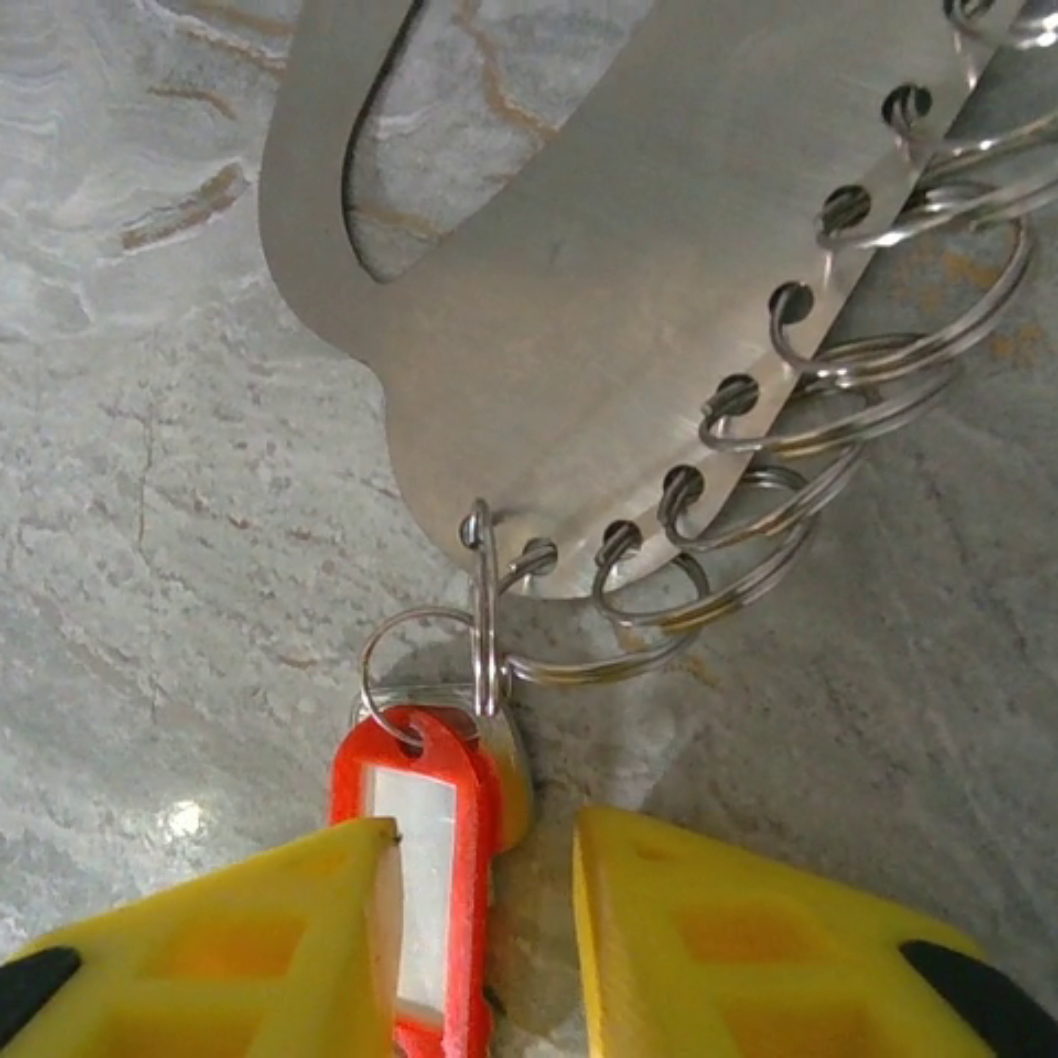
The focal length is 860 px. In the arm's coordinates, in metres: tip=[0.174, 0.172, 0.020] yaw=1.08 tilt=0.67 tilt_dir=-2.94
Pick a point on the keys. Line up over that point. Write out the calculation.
Keys: at (428, 849)
Going straight down, the gripper lands at: (503, 846)
Offset right in the image: about -0.011 m
Offset up in the image: about -0.003 m
Image right, in the arm's axes = (cos(yaw), sin(yaw)) = (cos(1.08), sin(1.08)) = (0.471, 0.882)
Image up, in the arm's axes = (-sin(yaw), cos(yaw)) = (-0.882, 0.471)
Move = offset right * image right + offset up * image up = -0.011 * (0.471, 0.882) + (-0.003) * (-0.882, 0.471) = (-0.003, -0.011) m
Goal = tip + move = (0.174, 0.172) + (-0.003, -0.011) = (0.171, 0.161) m
Distance to move = sqrt((-0.003)^2 + (-0.011)^2) = 0.011 m
Lined up already (within 0.02 m)? 0.011 < 0.02, so yes
